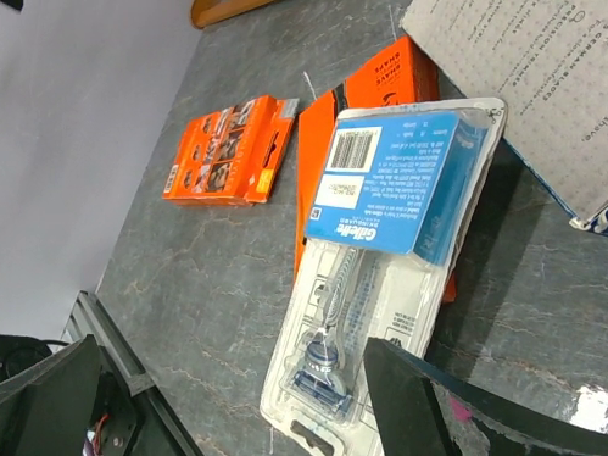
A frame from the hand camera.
How far do I need to slide sideways to line up with the box at (550, 51), in cm? Use signs: + is right.
Answer: +13.1
Q: how far are the fingertips from the orange Gillette pack at (233, 148), in cm?
Answer: 33.3
What is the distance between the camera and the box at (550, 51), in cm?
Answer: 19.3
